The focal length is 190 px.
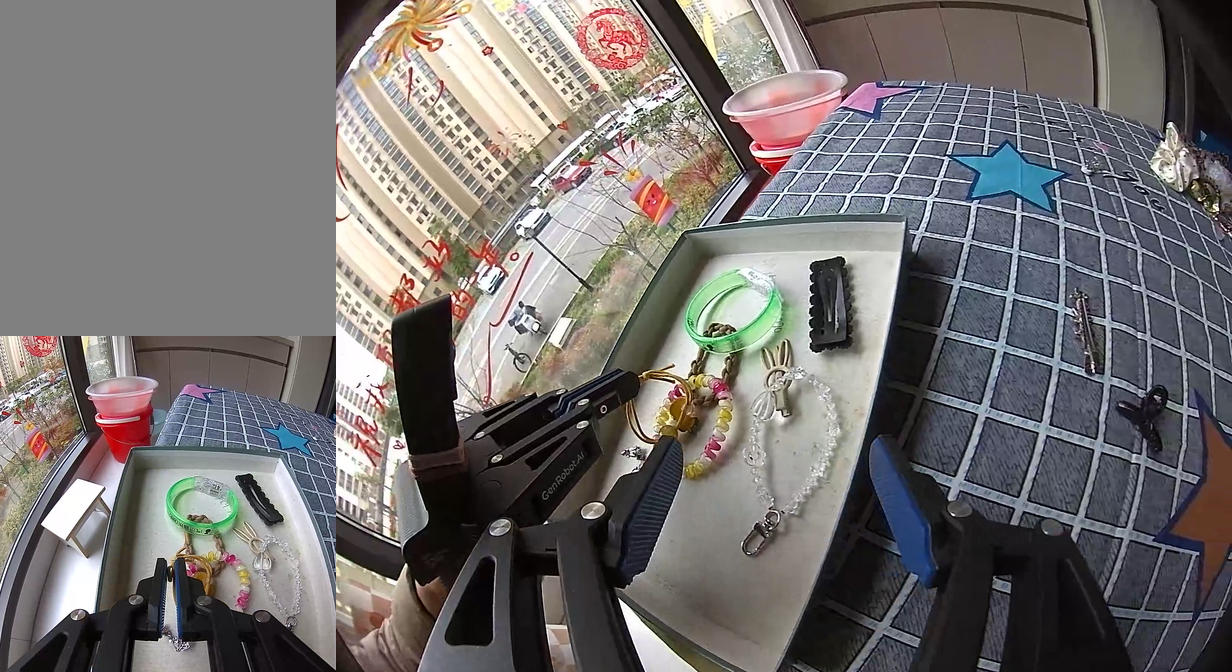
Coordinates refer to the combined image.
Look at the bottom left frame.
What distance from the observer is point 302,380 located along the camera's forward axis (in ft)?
2.739

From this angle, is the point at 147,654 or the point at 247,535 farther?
the point at 247,535

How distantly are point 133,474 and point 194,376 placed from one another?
1.312 meters

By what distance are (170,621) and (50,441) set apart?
3.186 feet

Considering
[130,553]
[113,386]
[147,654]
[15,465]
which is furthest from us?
[113,386]

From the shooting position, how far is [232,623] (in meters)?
0.059

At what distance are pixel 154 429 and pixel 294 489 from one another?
44.87 inches

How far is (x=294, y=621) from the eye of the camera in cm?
11.9

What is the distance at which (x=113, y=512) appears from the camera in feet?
0.552

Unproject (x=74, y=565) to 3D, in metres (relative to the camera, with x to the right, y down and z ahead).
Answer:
(-0.426, 0.271, 0.738)

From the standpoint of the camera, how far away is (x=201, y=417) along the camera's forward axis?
35.8cm

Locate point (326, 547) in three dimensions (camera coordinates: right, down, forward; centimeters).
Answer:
(20.0, 5.1, 16.7)

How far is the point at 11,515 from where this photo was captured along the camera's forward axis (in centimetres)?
57.7

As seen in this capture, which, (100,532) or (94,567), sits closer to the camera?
(94,567)

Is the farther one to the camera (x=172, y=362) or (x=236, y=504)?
(x=172, y=362)

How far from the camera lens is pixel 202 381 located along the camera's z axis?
1.167 m

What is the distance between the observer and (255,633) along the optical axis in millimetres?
53

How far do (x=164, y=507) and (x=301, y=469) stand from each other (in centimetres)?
24.4

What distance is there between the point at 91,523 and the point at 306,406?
1655 mm

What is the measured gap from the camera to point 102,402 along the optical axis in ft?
2.653

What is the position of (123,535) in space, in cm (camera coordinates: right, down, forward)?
(-4.5, 3.1, 18.2)

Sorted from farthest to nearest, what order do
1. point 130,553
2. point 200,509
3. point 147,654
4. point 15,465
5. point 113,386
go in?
point 113,386 > point 15,465 > point 200,509 > point 130,553 > point 147,654

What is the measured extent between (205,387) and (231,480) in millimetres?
453
